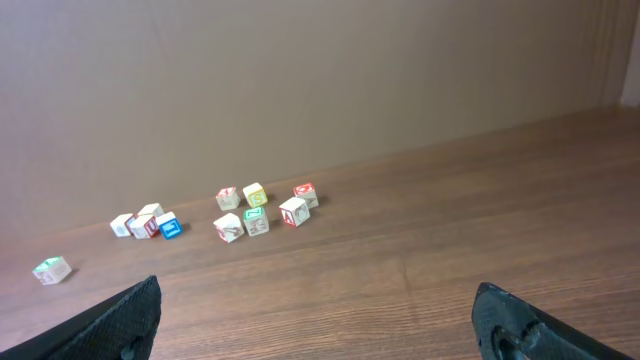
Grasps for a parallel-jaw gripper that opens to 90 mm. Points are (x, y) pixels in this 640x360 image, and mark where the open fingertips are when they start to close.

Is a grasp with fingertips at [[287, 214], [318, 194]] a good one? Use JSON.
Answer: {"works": false, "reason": "finger_hits_object"}

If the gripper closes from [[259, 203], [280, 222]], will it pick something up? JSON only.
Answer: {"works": false, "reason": "finger_hits_object"}

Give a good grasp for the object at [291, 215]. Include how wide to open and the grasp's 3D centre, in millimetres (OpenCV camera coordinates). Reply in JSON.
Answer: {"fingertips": [[281, 223], [323, 196]], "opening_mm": 86, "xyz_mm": [-21, 47, 502]}

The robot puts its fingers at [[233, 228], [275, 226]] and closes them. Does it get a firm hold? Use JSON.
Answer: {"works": false, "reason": "blocked"}

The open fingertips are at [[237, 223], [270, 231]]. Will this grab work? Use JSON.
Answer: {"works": false, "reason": "blocked"}

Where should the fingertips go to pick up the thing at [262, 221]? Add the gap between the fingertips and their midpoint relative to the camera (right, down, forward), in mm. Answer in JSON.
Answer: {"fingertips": [[243, 240], [276, 215]], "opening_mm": 66, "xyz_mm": [-84, 72, 485]}

